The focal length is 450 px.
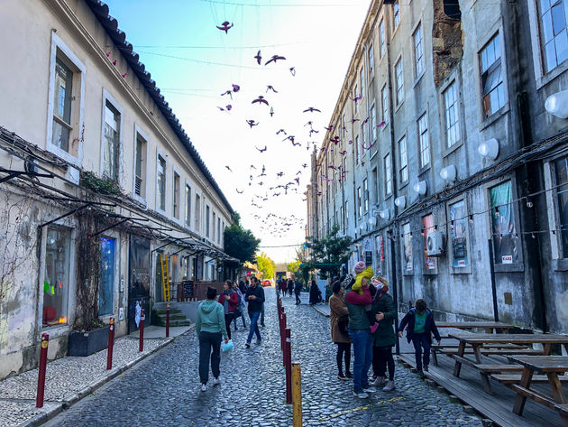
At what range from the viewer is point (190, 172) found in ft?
82.5

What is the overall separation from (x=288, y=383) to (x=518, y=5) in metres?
9.29

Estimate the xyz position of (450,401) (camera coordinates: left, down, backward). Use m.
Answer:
(-2.32, 2.62, -6.34)

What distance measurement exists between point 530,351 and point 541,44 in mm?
6134

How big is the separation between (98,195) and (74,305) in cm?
284

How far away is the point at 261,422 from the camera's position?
18.4ft

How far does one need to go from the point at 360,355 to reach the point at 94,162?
8730mm

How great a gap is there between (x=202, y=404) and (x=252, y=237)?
38.3m

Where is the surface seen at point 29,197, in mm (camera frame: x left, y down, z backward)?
(4866, -310, -8672)

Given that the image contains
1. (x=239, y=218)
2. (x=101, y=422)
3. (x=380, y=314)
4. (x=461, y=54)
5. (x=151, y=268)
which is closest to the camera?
(x=101, y=422)

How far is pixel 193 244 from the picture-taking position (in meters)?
21.1

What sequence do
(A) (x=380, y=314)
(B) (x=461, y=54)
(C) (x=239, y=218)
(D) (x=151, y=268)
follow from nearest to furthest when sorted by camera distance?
1. (A) (x=380, y=314)
2. (B) (x=461, y=54)
3. (D) (x=151, y=268)
4. (C) (x=239, y=218)

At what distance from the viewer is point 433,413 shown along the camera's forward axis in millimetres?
5797

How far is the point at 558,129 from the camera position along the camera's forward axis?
8.60 m

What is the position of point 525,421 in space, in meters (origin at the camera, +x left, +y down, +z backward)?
(-2.76, 2.38, -5.20)

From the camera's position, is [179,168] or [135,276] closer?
[135,276]

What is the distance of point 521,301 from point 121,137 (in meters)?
11.8

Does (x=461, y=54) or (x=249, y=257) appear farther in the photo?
(x=249, y=257)

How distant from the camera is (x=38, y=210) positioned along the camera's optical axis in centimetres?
911

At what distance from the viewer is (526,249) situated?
31.2 ft

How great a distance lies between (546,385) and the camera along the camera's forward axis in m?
6.82

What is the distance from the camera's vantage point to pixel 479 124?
11828 millimetres

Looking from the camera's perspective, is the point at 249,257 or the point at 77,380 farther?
the point at 249,257
